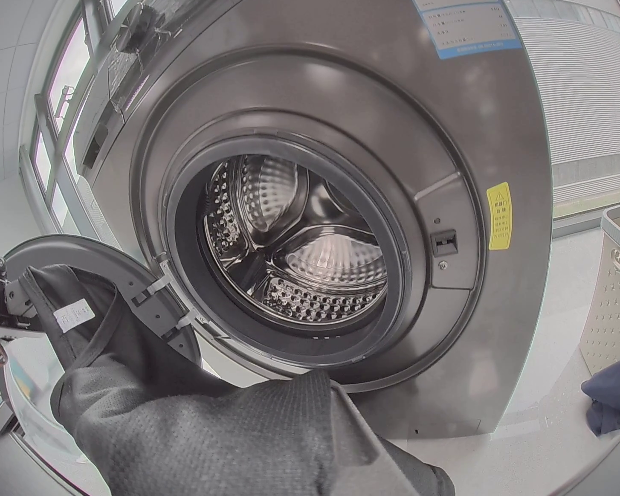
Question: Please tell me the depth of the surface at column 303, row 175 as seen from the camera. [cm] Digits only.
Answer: 47.0

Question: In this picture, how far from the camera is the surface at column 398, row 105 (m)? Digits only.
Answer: 0.137

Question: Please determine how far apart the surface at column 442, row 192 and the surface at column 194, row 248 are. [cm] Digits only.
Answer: 33.4

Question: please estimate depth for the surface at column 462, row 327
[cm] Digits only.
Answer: 19.4

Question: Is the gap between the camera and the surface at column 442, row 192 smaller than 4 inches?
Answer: No.

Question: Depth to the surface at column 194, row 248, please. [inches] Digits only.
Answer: 12.8

